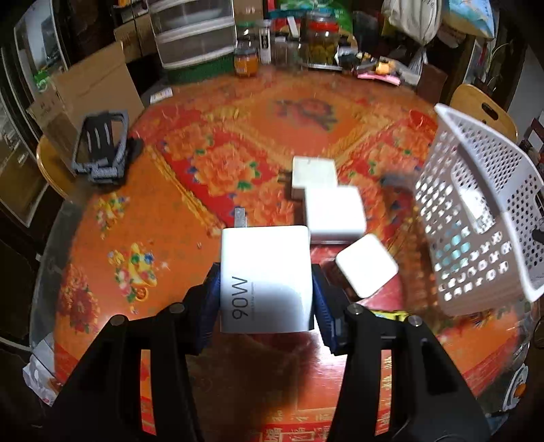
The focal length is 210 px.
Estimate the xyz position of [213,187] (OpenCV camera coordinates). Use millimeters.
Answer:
(-68, -33, 258)

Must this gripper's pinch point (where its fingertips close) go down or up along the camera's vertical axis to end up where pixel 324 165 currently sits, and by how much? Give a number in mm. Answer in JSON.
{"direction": "up", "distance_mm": 90}

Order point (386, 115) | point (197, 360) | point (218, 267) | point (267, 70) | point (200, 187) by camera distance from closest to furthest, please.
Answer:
1. point (218, 267)
2. point (197, 360)
3. point (200, 187)
4. point (386, 115)
5. point (267, 70)

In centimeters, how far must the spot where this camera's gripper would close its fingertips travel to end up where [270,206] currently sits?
11.7

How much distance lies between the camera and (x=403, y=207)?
22.9 centimetres

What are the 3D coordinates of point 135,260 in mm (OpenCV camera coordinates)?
(-154, 55, 207)

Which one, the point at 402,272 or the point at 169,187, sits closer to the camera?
the point at 402,272

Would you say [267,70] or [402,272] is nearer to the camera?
[402,272]

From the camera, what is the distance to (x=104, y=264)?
203 millimetres

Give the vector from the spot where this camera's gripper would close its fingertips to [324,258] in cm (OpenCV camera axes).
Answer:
(5.9, 1.0, 7.2)

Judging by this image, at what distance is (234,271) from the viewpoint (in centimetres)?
10.4

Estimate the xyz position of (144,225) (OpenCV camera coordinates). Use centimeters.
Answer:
(-15.4, 1.5, 23.2)

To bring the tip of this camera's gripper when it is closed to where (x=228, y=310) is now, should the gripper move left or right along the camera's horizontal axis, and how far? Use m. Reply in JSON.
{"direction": "left", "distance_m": 0.019}

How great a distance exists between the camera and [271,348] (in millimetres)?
158

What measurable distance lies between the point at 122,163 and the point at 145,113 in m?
0.242

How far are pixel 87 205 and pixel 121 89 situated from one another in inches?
10.05

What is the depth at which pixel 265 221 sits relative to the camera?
0.749ft

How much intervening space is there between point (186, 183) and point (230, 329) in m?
0.218

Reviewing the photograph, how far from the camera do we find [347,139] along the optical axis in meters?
0.302

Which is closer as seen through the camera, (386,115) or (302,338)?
(302,338)

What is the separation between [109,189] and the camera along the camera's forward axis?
0.273m

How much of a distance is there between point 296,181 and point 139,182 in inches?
9.14

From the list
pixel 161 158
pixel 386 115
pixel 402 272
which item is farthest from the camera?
pixel 386 115

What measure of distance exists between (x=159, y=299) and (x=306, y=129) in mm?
317

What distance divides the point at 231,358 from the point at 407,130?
1.526 ft

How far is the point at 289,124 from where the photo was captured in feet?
1.071

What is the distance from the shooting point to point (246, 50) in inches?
16.48
